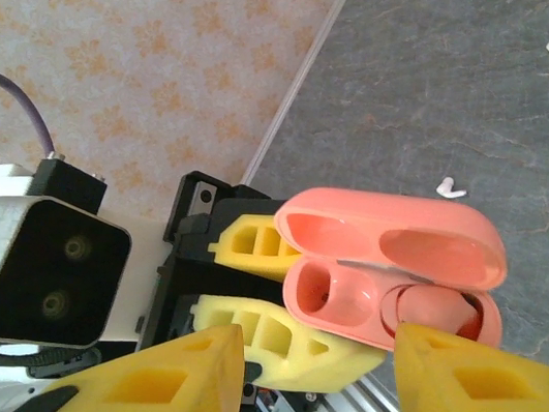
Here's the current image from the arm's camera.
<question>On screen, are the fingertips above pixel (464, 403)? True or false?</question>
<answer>True.</answer>
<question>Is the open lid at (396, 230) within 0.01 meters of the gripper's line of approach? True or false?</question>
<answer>False.</answer>
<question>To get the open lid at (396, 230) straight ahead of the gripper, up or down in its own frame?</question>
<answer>Up.</answer>
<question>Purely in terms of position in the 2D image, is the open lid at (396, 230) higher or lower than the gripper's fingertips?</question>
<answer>Higher.</answer>
